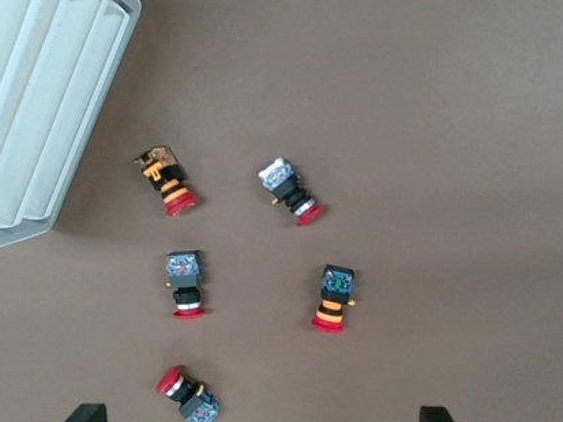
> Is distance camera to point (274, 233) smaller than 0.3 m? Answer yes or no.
no
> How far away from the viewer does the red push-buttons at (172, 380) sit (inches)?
Estimated at 25.2 in.
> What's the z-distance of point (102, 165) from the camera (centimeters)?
Looks like 62.9 cm.
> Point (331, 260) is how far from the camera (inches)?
Maybe 24.8 in.
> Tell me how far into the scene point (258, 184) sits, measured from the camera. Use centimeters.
Close to 62.3 cm.
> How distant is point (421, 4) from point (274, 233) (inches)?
Roughly 12.1 in.
